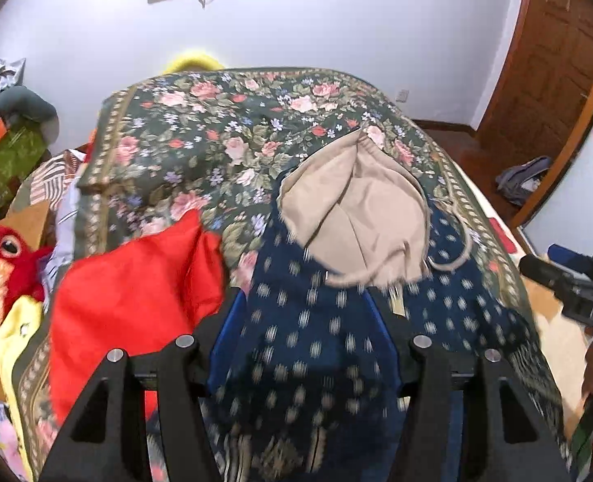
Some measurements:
Question: Estimate depth: the navy hoodie at (x=304, y=354). A rough figure will do.
Answer: Estimated at 195 mm.

Question: What's farther from the viewpoint: point (x=299, y=42) or point (x=201, y=25)?
Answer: Point (x=299, y=42).

Question: Checking: how far is point (x=381, y=264) from the navy hoodie at (x=304, y=354)? A rough figure will do.
Answer: Around 113 mm.

Question: Which one is more in the foreground, point (x=260, y=295) or point (x=91, y=227)?
Answer: The nearer one is point (x=260, y=295).

Question: Which is farther from the spot the photo was taken from, point (x=381, y=264) or point (x=281, y=388)?
Answer: The farther one is point (x=381, y=264).

Question: i need the depth for point (x=488, y=178)
A rough figure will do.
Answer: Close to 1296 mm.

Question: If I drew a straight line from point (x=488, y=178) to point (x=91, y=227), how long would it be? A rough figure will do.
Answer: Just about 1947 mm.

